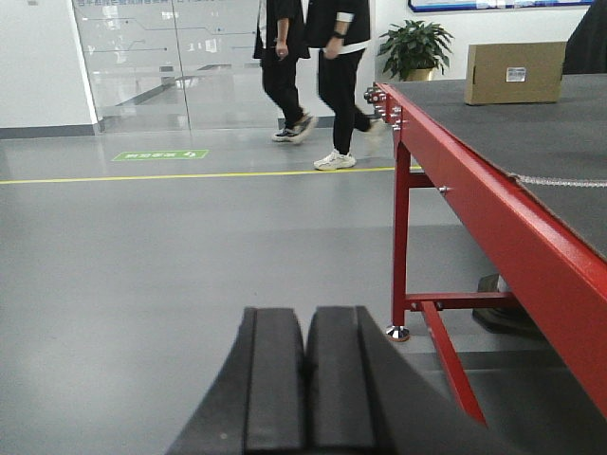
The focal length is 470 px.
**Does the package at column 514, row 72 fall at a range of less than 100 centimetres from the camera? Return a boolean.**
False

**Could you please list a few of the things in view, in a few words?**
Cardboard box, potted plant, red frame, people

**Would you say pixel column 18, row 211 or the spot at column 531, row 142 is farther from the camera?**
Pixel column 18, row 211

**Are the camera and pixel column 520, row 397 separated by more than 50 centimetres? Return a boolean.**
True

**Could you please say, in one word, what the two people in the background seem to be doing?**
Walking

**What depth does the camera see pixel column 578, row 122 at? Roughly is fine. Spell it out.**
One hundred two centimetres

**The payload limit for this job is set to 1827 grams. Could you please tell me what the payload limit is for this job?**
1827 grams

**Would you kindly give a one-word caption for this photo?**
Workplace

